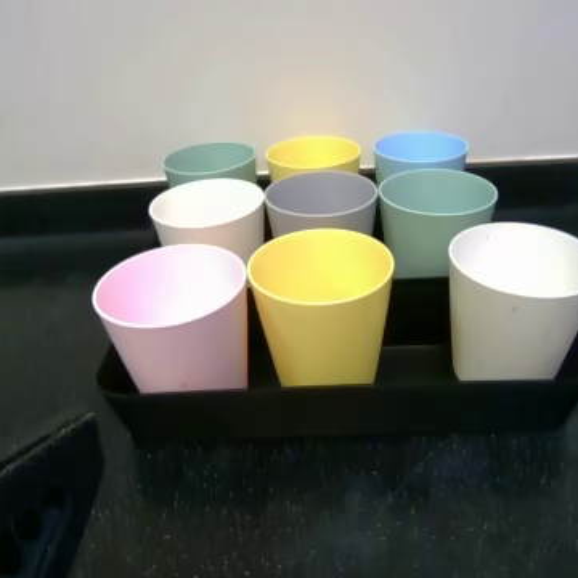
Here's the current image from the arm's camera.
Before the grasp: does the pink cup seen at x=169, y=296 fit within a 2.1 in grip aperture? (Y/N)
N.
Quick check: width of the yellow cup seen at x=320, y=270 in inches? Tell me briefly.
Approximately 2.6 in.
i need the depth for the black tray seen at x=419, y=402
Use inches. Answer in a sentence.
Its depth is about 10.7 in.
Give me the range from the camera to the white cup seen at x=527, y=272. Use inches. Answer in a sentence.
Its depth is about 11.7 in.
